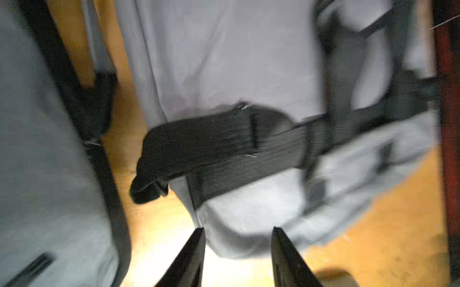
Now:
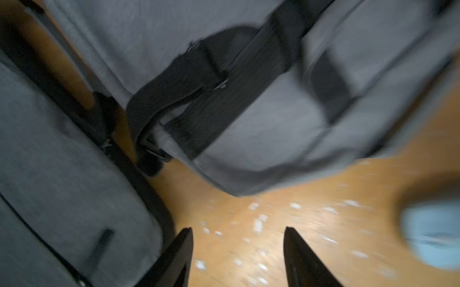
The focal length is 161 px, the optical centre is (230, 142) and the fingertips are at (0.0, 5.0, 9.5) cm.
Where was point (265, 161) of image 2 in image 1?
[252, 229]
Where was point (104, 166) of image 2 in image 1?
[80, 170]
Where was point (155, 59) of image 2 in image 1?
[203, 93]
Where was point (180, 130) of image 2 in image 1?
[197, 176]
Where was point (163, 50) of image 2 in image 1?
[215, 90]
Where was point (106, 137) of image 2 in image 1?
[98, 135]
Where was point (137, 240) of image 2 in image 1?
[81, 273]
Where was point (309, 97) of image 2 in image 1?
[302, 193]
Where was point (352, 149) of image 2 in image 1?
[308, 240]
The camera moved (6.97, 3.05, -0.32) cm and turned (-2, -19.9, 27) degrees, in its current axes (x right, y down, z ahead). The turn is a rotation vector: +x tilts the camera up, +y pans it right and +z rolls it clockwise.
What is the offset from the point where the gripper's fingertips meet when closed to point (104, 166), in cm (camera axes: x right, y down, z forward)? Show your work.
In image 1: (80, 170)
Lens distortion: small
Without the rotation = (80, 170) rotated by (2, 19.9, -27) degrees = (181, 200)
Shift in x = 181 − 104 = 77 px
Pixels from centre = 181 − 230 = -49 px
Depth = (focal length × move right − pixels from centre × move ahead) ÷ shift = (161 × 6.97 − (-49) × (-0.32)) ÷ 77 = (1122.17 − 15.68) ÷ 77 = 1106.49 ÷ 77 = 14.4 cm
Right of the camera ≈ -11.4 cm
Down from the camera ≈ 2.0 cm
Offset = (right, down, depth) − fingertips = (-11.4, 2.0, 14.4) − (0.0, 5.0, 9.5) = (-11.4, -3.0, 4.9) cm
Would closing now pinch that exact spot? no
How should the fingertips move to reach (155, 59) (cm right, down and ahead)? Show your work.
In image 1: (203, 93)
Lens distortion: small
Without the rotation = (203, 93) rotated by (2, 19.9, -27) degrees = (237, 93)
Shift in x = 237 − 155 = 82 px
Pixels from centre = 237 − 230 = 7 px
Depth = (focal length × move right − pixels from centre × move ahead) ÷ shift = (161 × 6.97 − 7 × (-0.32)) ÷ 82 = (1122.17 − (-2.24)) ÷ 82 = 1124.41 ÷ 82 = 13.7 cm
Right of the camera ≈ -6.4 cm
Down from the camera ≈ -6.6 cm
Offset = (right, down, depth) − fingertips = (-6.4, -6.6, 13.7) − (0.0, 5.0, 9.5) = (-6.4, -11.6, 4.2) cm
Would closing now pinch that exact spot? no
